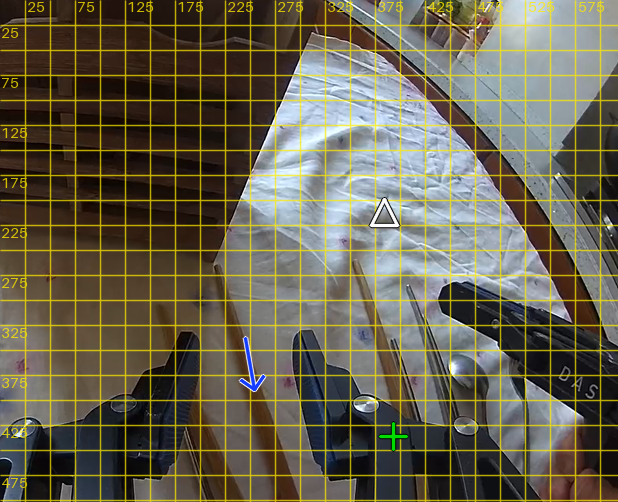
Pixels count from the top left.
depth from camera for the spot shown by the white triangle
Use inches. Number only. 10.5
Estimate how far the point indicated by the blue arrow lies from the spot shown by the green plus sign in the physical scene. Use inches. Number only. 3.6
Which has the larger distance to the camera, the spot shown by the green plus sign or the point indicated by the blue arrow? point indicated by the blue arrow
